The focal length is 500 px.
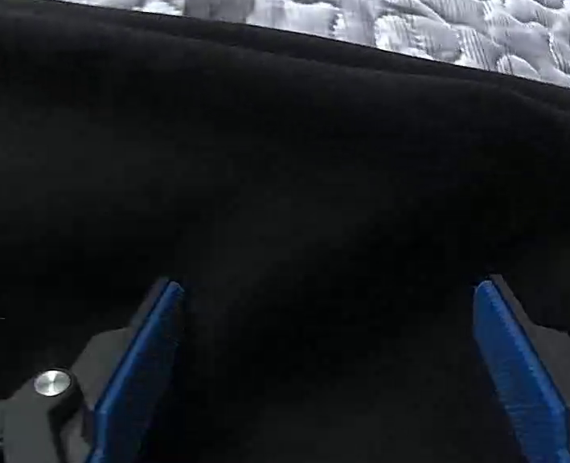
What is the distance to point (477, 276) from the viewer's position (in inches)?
5.97

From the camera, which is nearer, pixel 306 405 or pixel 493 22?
pixel 306 405

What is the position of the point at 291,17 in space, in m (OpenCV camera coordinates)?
(0.002, -0.076, 0.164)

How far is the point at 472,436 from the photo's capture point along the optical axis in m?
0.141

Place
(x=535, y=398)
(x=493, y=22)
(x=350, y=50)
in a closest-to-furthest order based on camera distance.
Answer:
(x=535, y=398) < (x=350, y=50) < (x=493, y=22)

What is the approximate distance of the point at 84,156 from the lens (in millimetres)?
127

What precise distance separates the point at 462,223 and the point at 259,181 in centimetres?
6.5

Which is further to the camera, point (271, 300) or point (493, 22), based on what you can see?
point (493, 22)

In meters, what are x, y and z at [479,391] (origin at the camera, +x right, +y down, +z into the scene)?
(0.060, 0.053, 0.143)

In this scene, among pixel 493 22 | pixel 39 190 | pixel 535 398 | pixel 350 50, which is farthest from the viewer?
pixel 493 22

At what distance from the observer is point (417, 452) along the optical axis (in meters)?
0.137

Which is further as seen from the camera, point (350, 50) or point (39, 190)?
point (350, 50)

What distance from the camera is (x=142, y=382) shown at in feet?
0.303

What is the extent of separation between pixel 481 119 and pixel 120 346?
0.124 metres

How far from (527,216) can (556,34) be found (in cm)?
10.1

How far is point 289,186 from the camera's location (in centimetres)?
13.8

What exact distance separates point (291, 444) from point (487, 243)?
3.46 inches

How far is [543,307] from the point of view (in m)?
0.154

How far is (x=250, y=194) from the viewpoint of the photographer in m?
0.136

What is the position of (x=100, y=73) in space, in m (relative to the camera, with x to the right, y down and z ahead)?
(-0.053, -0.043, 0.128)

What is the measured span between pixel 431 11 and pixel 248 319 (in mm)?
137

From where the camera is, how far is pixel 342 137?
0.141 m

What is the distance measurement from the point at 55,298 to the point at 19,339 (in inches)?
0.65
